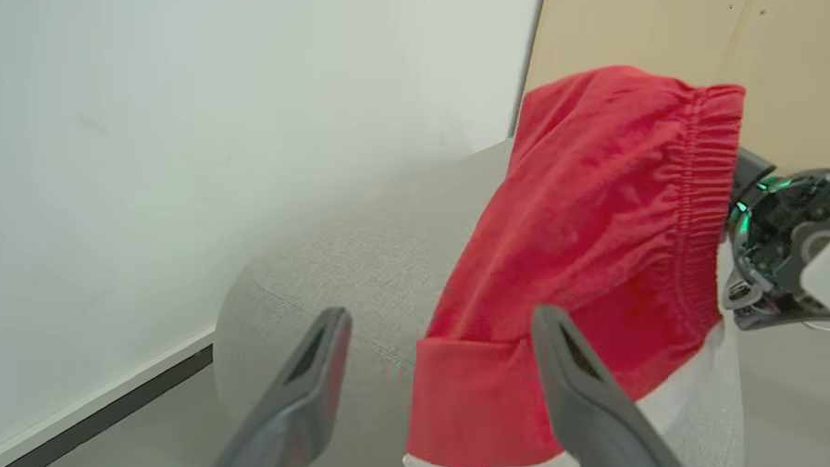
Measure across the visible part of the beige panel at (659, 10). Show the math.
Physical span ≈ 53.9 cm
Edges: (541, 10), (739, 10)
Span in the image = 739 - 541 = 198 px
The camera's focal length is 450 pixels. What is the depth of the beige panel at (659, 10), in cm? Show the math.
Distance from the camera = focal length · physical span / span in the image = 450 · 53.9 / 198 = 122.5 cm
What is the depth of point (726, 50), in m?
1.228
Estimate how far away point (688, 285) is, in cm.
17.6
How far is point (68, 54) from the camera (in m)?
0.469
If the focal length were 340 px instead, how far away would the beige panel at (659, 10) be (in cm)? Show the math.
Distance from the camera = focal length · physical span / span in the image = 340 · 53.9 / 198 = 92.6 cm
